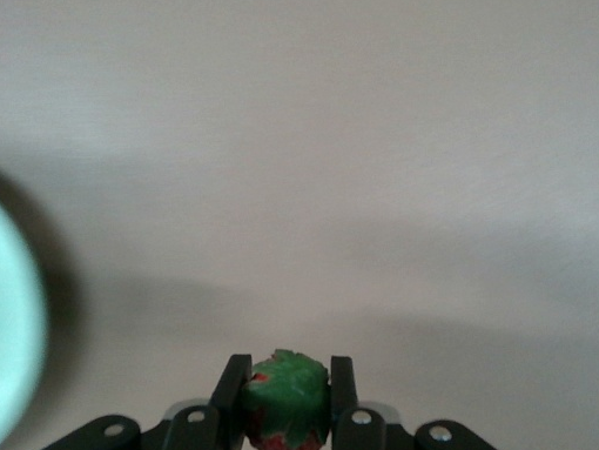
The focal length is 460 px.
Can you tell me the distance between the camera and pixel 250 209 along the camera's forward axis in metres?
0.266

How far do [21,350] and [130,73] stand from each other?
0.167 metres

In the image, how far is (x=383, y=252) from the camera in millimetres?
267

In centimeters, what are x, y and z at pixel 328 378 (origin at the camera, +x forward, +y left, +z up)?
(14.5, -0.9, -4.9)

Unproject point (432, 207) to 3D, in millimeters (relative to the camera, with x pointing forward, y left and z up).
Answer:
(264, -78, 10)

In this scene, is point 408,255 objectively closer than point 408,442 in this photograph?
No

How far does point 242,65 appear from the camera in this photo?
0.852ft

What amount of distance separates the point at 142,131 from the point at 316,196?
10.6 cm

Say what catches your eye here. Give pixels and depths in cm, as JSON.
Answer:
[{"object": "strawberry", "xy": [288, 404], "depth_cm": 13.0}]

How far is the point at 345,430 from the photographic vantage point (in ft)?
0.366

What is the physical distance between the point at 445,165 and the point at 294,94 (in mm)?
97

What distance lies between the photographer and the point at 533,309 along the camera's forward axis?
0.882 ft

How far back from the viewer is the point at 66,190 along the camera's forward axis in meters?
0.266

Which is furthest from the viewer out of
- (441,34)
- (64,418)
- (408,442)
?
(64,418)

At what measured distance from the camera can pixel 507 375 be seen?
0.272m

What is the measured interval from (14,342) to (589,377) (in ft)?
1.123

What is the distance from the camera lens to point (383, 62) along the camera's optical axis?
10.16 inches

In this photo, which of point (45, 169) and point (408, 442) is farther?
point (45, 169)
